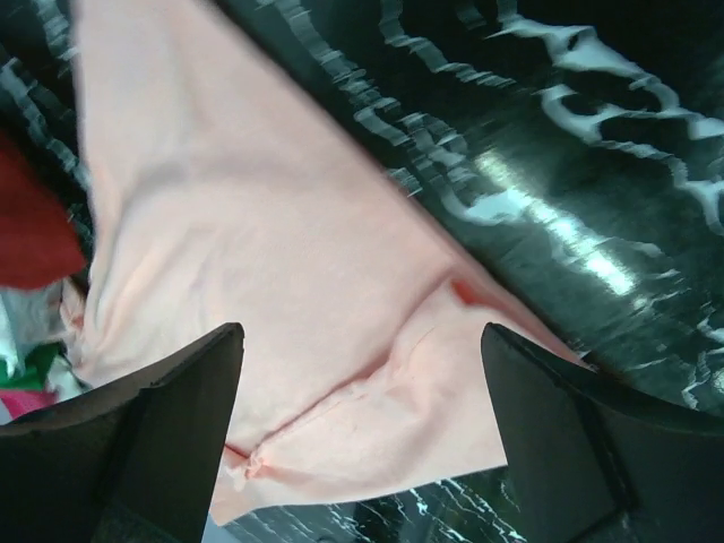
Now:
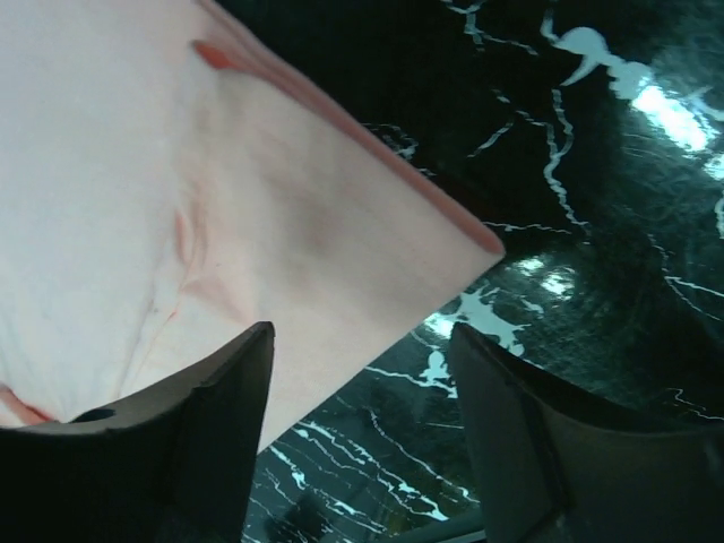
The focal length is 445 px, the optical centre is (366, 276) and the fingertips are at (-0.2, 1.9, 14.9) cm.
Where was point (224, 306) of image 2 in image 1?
[408, 401]
